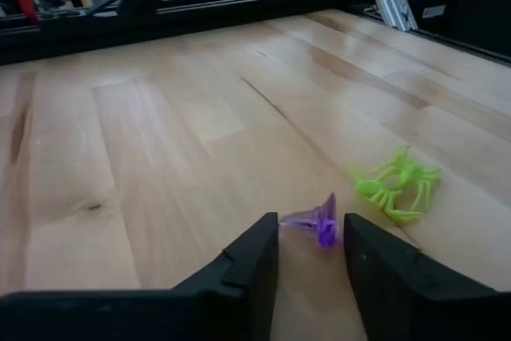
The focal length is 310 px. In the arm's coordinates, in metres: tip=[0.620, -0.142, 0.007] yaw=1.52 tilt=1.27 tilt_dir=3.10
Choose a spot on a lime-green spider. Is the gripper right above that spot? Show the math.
Lime-green spider: at (408, 172)
Going straight down, the gripper lands at: (312, 231)
Gap right in the picture: about 0.042 m
Gap up in the picture: about 0.025 m
Picture right, in the arm's axes = (cos(yaw), sin(yaw)) = (cos(1.52), sin(1.52)) = (0.051, 0.999)
Picture up, in the arm's axes = (-sin(yaw), cos(yaw)) = (-0.999, 0.051)
Move = gap right * picture right + gap up * picture up = 0.042 * (0.051, 0.999) + 0.025 * (-0.999, 0.051) = (-0.023, 0.043) m
New position = tip + move = (0.620, -0.142) + (-0.023, 0.043) = (0.597, -0.099) m
Distance to move = sqrt((-0.023)^2 + 0.043^2) = 0.049 m
Lined up (within 0.02 m)? 0.049 >= 0.02, so no
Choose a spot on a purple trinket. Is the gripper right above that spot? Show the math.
Purple trinket: at (316, 224)
Going straight down, the gripper lands at: (312, 231)
Gap right in the picture: about 0.002 m
Gap up in the picture: about 0.004 m
Picture right, in the arm's axes = (cos(yaw), sin(yaw)) = (cos(1.52), sin(1.52)) = (0.051, 0.999)
Picture up, in the arm's axes = (-sin(yaw), cos(yaw)) = (-0.999, 0.051)
Move = gap right * picture right + gap up * picture up = 0.002 * (0.051, 0.999) + 0.004 * (-0.999, 0.051) = (-0.004, 0.002) m
New position = tip + move = (0.620, -0.142) + (-0.004, 0.002) = (0.616, -0.140) m
Distance to move = sqrt((-0.004)^2 + 0.002^2) = 0.004 m
Lined up (within 0.02 m)? 0.004 < 0.02, so yes
